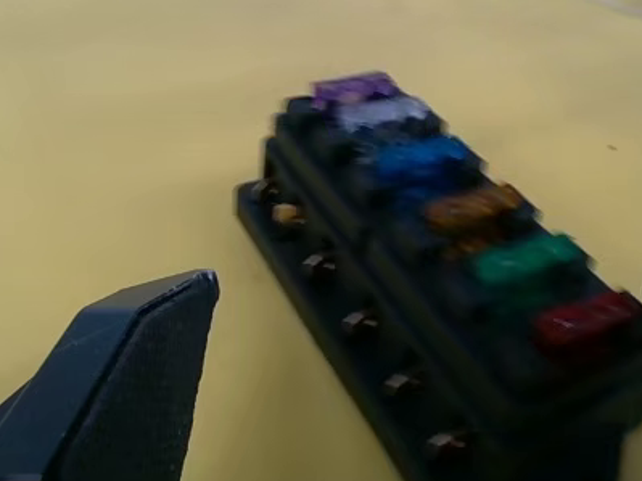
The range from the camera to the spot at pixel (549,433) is 10.0 centimeters.
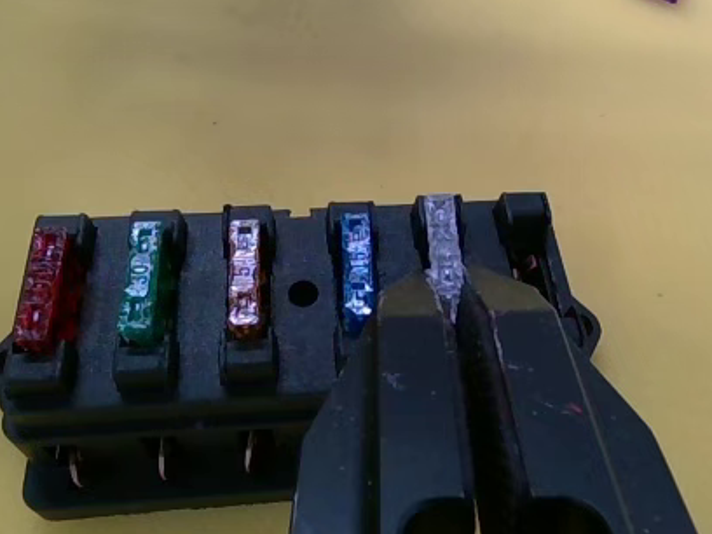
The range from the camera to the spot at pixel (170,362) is 11.3 centimeters.
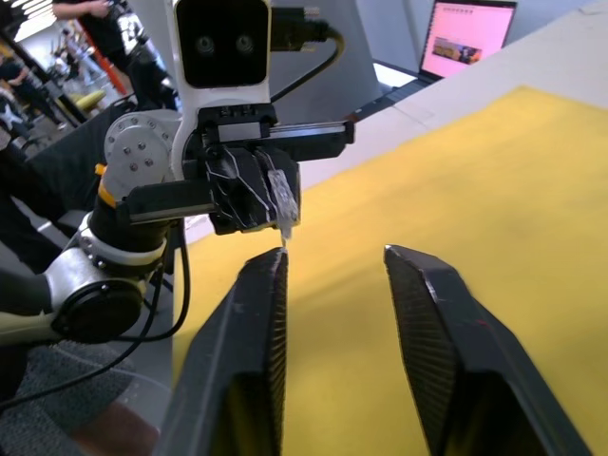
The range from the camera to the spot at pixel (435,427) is 6.8 centimeters.
